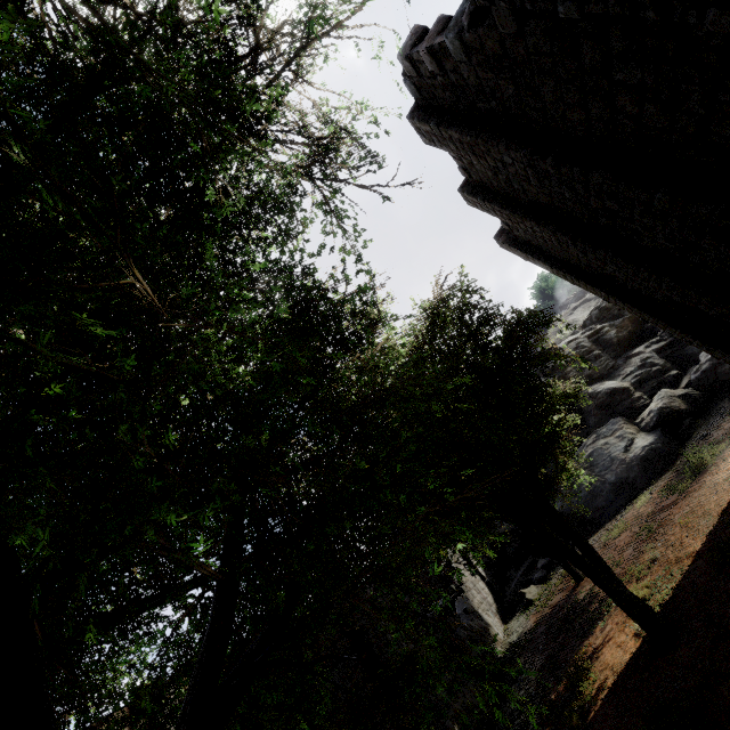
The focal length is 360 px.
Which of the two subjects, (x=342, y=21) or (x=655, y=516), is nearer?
(x=342, y=21)

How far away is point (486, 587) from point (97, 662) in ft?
80.6

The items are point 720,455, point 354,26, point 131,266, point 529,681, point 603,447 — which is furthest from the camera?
point 603,447

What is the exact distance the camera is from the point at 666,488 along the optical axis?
16.1 meters

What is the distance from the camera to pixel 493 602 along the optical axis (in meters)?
21.2

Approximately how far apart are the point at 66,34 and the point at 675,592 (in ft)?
47.8

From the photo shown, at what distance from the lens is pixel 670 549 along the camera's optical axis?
453 inches

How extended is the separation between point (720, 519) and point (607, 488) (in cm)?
1089

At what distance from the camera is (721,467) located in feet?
43.7

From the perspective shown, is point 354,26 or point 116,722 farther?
point 116,722

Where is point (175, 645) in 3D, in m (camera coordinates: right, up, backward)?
(-2.12, -3.12, -4.07)

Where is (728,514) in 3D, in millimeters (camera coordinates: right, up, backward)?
(10303, -4254, -10352)

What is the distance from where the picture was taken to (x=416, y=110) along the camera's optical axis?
10.5m

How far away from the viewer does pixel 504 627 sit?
1884 cm

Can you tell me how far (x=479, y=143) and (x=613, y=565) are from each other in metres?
15.8

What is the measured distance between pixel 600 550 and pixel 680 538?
6264 millimetres

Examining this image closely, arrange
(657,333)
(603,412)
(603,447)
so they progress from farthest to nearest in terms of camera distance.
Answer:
(657,333) → (603,412) → (603,447)

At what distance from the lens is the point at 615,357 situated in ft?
87.4

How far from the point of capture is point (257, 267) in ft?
9.25

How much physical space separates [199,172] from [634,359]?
30.1m

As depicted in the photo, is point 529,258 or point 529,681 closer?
point 529,681

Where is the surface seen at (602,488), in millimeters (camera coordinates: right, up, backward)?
(13438, -6993, -20625)

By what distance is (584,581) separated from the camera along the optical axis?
15375 mm
